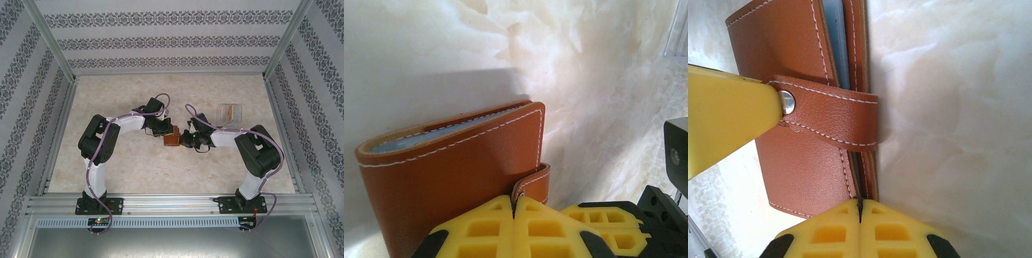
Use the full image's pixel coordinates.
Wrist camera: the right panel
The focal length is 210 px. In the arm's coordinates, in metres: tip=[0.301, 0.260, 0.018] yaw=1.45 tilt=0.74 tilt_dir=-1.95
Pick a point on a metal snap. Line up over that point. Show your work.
Metal snap: at (786, 102)
Going straight down, the gripper lands at: (873, 202)
Gap right in the picture ≈ -0.026 m
Gap up in the picture ≈ 0.047 m
Picture right, in the arm's axes = (cos(yaw), sin(yaw)) = (cos(1.45), sin(1.45)) = (0.121, 0.993)
Picture up, in the arm's axes = (-sin(yaw), cos(yaw)) = (-0.993, 0.121)
Move = gap right * picture right + gap up * picture up = -0.026 * (0.121, 0.993) + 0.047 * (-0.993, 0.121) = (-0.050, -0.020) m
New position = tip + move = (0.301, 0.260) + (-0.050, -0.020) = (0.251, 0.240) m
Distance to move = sqrt((-0.050)^2 + (-0.020)^2) = 0.054 m
Lined up before moving (within 0.02 m)? 0.054 >= 0.02, so no
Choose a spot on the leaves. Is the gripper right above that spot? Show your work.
Leaves: at (834, 48)
Going straight down, the gripper lands at: (873, 202)
Gap right in the picture ≈ -0.011 m
Gap up in the picture ≈ 0.067 m
Picture right, in the arm's axes = (cos(yaw), sin(yaw)) = (cos(1.45), sin(1.45)) = (0.121, 0.993)
Picture up, in the arm's axes = (-sin(yaw), cos(yaw)) = (-0.993, 0.121)
Move = gap right * picture right + gap up * picture up = -0.011 * (0.121, 0.993) + 0.067 * (-0.993, 0.121) = (-0.068, -0.003) m
New position = tip + move = (0.301, 0.260) + (-0.068, -0.003) = (0.233, 0.257) m
Distance to move = sqrt((-0.068)^2 + (-0.003)^2) = 0.068 m
Lined up (within 0.02 m)? 0.068 >= 0.02, so no
